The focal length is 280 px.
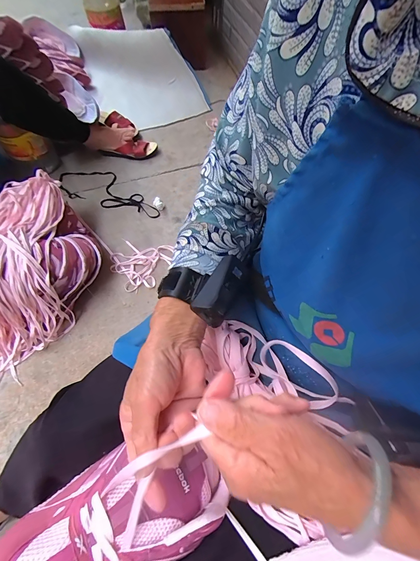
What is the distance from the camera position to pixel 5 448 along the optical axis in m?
0.649

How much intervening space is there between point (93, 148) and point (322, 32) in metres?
1.134

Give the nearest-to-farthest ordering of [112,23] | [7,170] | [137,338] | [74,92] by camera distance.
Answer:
[137,338] < [7,170] < [74,92] < [112,23]

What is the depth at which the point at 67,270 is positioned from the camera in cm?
72.7

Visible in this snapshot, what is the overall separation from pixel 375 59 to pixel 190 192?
0.948 m

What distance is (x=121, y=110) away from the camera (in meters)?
1.315

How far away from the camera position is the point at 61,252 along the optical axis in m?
0.701

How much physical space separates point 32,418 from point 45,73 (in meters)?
1.037

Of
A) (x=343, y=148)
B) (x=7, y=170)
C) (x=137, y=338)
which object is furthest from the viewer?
(x=7, y=170)

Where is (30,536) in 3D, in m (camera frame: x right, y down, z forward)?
(-0.161, 0.229, 0.250)

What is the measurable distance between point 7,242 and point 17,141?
0.506 meters

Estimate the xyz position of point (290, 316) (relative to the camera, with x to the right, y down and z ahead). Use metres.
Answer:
(0.082, 0.036, 0.282)

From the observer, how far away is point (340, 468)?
0.517 ft

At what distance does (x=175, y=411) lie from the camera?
25.5 cm

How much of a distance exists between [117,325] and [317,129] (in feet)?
2.357

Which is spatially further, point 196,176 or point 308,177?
point 196,176

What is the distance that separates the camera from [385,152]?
15.4cm

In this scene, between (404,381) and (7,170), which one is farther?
(7,170)

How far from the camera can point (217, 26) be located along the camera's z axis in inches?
56.29

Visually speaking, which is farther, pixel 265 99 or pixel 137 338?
pixel 137 338

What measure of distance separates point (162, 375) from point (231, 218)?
182 millimetres

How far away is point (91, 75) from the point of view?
1442mm

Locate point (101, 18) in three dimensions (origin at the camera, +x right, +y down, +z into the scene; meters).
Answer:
(-0.553, -1.337, 1.424)
